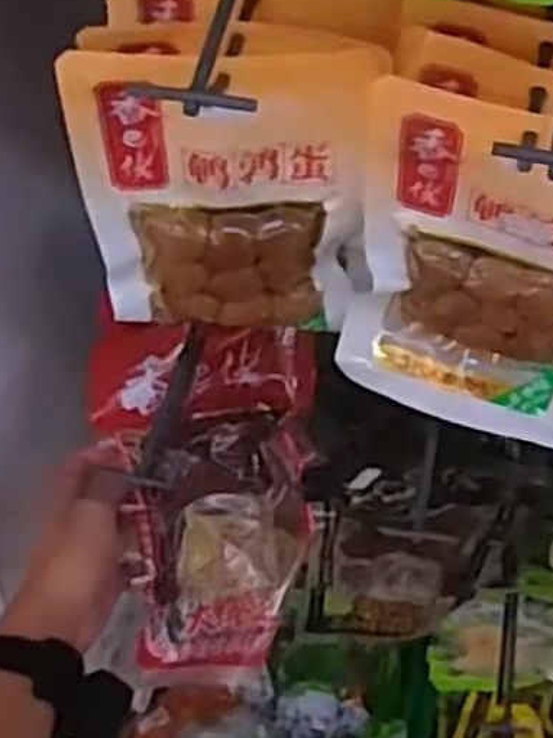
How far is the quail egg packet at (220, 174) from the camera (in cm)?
44.6
